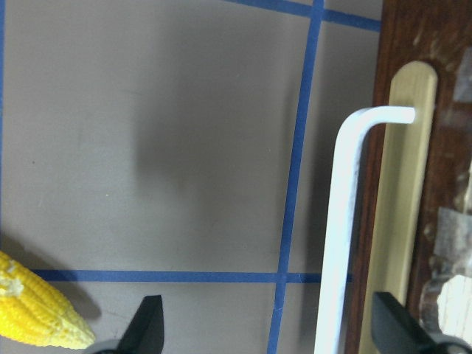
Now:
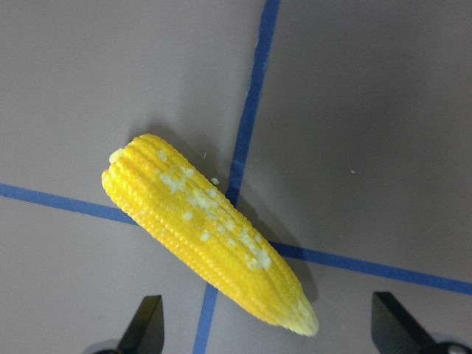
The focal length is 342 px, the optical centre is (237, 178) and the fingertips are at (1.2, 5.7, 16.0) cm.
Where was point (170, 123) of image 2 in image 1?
out of view
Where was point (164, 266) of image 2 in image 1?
out of view
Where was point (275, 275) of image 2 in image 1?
[29, 300]
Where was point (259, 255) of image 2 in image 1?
[11, 285]
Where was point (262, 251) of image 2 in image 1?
[15, 280]
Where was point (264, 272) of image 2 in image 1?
[15, 299]
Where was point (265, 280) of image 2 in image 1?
[16, 306]
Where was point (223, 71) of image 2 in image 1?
out of view
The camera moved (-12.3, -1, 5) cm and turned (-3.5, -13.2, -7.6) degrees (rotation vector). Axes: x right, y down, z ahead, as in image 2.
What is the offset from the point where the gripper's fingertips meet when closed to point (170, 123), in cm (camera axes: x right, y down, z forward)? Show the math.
Match in image 1: out of view, so can't triangulate
Depth ≈ 24.4 cm
Right of the camera = (x - centre x) × depth / focal length = (170 - 237) × 24.4 / 342 = -4.8 cm
Down from the camera = (y - centre y) × depth / focal length = (123 - 178) × 24.4 / 342 = -3.9 cm
Offset = (right, down, depth) - fingertips = (-4.8, -3.9, 24.4) - (1.2, 5.7, 16.0) = (-6.0, -9.6, 8.4) cm
Between the fingers? no
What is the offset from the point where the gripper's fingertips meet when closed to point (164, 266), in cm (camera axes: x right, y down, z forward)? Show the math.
Match in image 1: out of view, so can't triangulate
Depth ≈ 26.9 cm
Right of the camera = (x - centre x) × depth / focal length = (164 - 237) × 26.9 / 342 = -5.7 cm
Down from the camera = (y - centre y) × depth / focal length = (266 - 178) × 26.9 / 342 = 6.9 cm
Offset = (right, down, depth) - fingertips = (-5.7, 6.9, 26.9) - (1.2, 5.7, 16.0) = (-6.9, 1.2, 10.9) cm
Between the fingers? no
